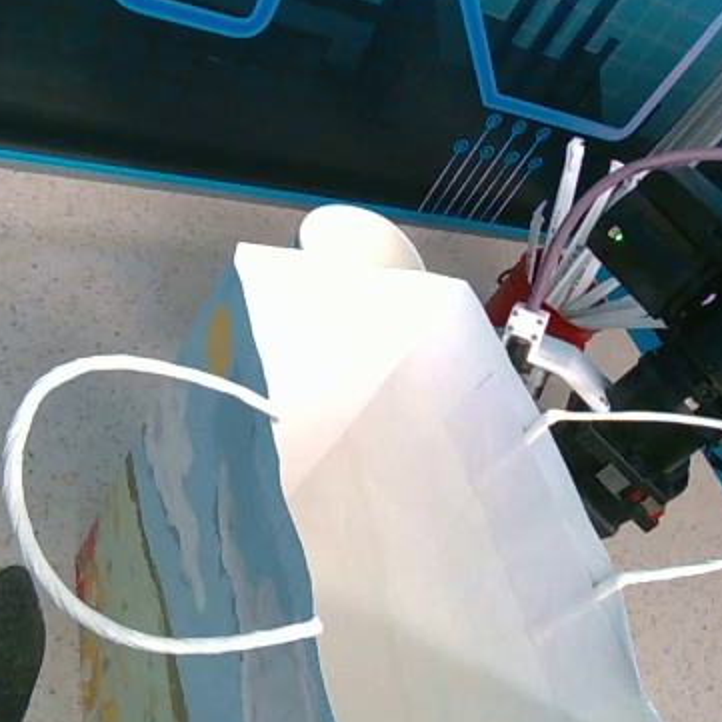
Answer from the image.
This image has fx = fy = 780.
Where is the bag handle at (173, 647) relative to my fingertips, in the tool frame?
Left by 5.0 centimeters; down by 7.1 centimeters; forward by 5.4 centimeters.
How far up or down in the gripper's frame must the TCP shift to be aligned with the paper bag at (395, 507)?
Down by 17.7 centimeters.
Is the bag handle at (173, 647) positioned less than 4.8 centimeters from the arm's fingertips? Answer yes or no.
No.
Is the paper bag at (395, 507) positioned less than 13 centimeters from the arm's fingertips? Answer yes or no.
No.
